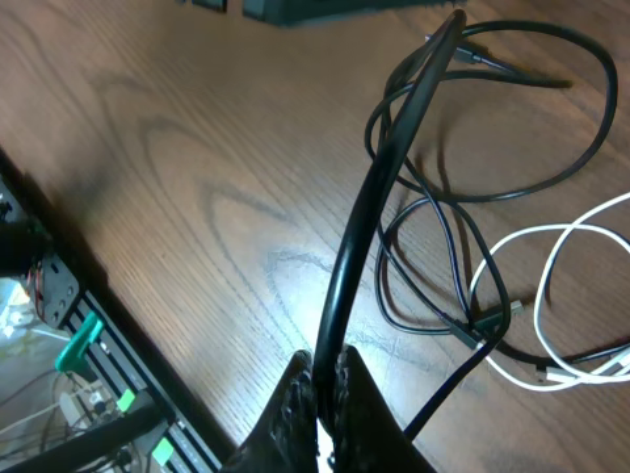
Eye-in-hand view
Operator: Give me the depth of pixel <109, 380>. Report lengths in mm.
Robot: 445 millimeters
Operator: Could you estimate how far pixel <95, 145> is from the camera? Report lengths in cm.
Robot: 48.2 centimeters
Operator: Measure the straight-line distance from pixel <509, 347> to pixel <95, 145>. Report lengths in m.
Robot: 0.466 meters
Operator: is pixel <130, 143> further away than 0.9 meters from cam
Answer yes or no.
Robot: No
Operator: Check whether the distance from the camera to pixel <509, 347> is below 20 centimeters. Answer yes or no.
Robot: No
